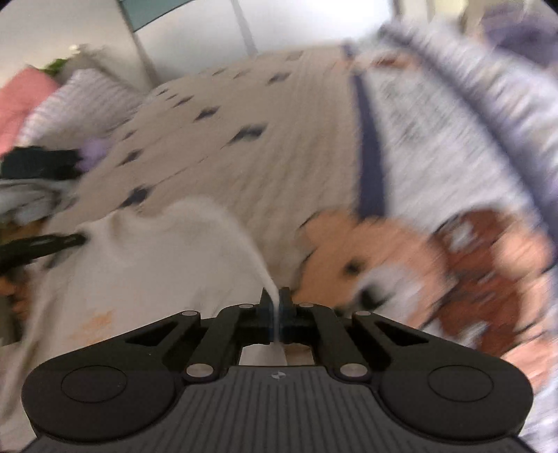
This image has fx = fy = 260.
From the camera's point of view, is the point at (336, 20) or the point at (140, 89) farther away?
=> the point at (140, 89)
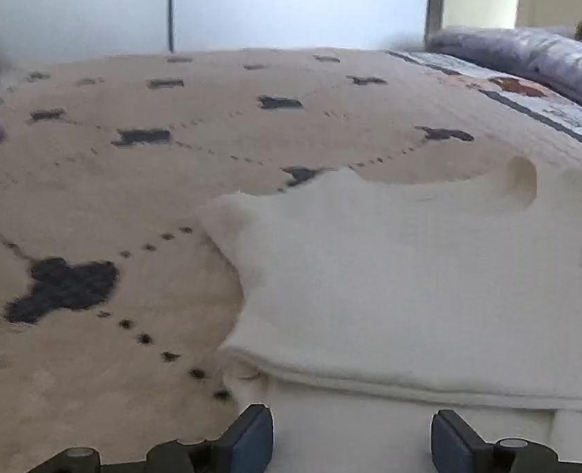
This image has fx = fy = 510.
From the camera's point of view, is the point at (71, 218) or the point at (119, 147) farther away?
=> the point at (119, 147)
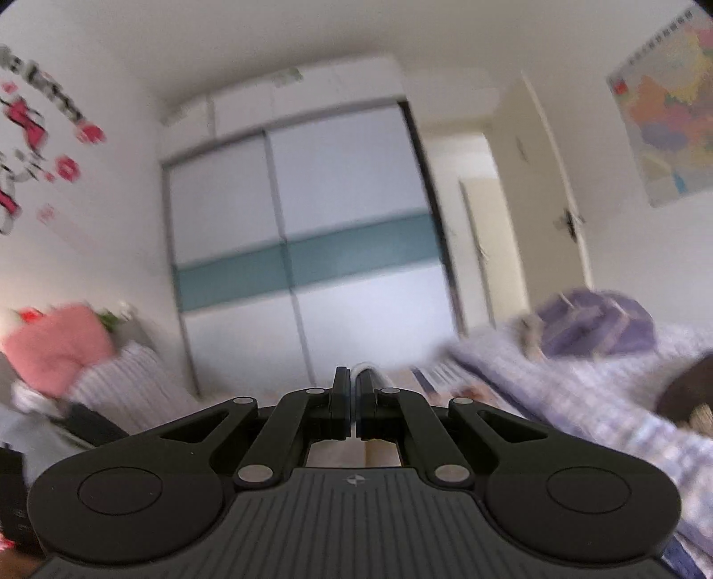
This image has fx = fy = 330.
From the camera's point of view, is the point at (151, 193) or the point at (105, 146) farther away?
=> the point at (151, 193)
